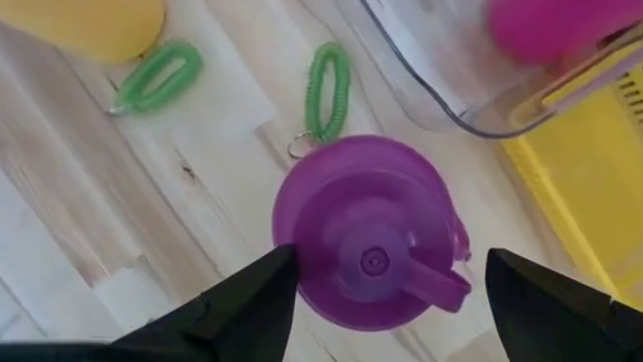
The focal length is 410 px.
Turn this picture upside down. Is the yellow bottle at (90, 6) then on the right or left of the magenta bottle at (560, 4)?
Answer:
right
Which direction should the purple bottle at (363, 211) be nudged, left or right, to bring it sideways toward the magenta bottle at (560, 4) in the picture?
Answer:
right
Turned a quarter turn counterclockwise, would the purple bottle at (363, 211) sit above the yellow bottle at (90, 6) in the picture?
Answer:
yes
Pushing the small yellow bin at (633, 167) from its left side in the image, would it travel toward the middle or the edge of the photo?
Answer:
the edge
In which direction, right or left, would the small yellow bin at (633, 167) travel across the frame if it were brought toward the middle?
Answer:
left
